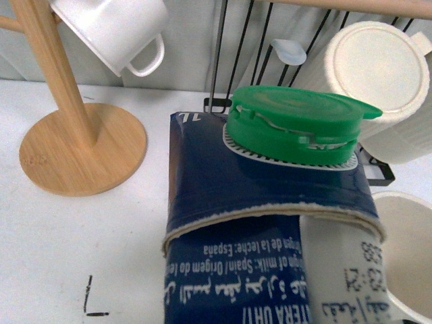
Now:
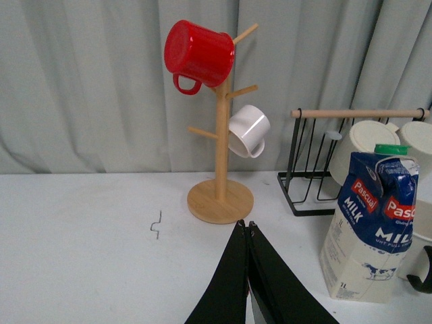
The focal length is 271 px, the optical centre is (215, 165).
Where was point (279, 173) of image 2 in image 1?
[205, 99]
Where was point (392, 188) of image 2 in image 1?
out of view
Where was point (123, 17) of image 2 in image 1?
out of view
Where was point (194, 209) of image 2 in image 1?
[26, 166]
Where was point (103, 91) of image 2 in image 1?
out of view
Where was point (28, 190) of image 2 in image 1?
out of view
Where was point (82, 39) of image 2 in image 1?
out of view
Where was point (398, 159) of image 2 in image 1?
out of view
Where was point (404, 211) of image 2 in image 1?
out of view
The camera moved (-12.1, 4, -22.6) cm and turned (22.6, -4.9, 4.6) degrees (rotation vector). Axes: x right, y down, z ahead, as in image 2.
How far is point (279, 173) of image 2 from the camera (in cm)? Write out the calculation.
Same point in image 1: (205, 99)
Lens distortion: small
Corrected for the turn = (205, 99) rotated by (-22.6, 4.9, -4.6) degrees = (228, 208)
Parallax in x = 228 − 279 = -51 px
Pixels from centre = 228 − 215 = 13 px
Depth = (focal length × move right − pixels from centre × move ahead) / parallax = (271 × (-12.1) − 13 × (-22.6)) / (-51) = (-3279.1 − (-293.8)) / (-51) = -2985.3 / (-51) = 58.5 cm
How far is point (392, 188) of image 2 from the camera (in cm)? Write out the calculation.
Same point in image 1: out of view, so can't triangulate
Depth by eye ≈ 25.2 cm
